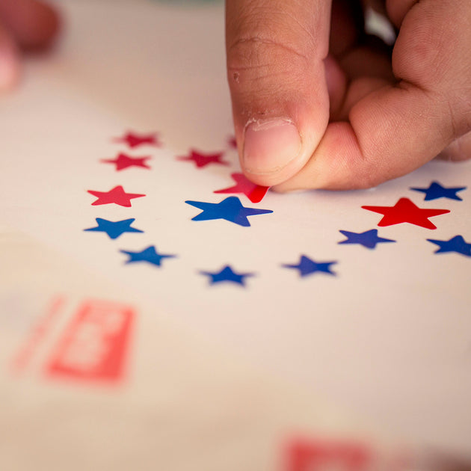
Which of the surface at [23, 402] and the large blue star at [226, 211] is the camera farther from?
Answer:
That's the large blue star at [226, 211].
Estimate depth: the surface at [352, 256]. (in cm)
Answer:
It's roughly 14.5 centimeters from the lens.
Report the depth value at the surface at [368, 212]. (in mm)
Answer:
About 161 millimeters from the camera.
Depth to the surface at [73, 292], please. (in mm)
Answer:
Close to 132 millimeters.
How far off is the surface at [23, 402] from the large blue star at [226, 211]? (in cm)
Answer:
Around 5.9 centimeters.
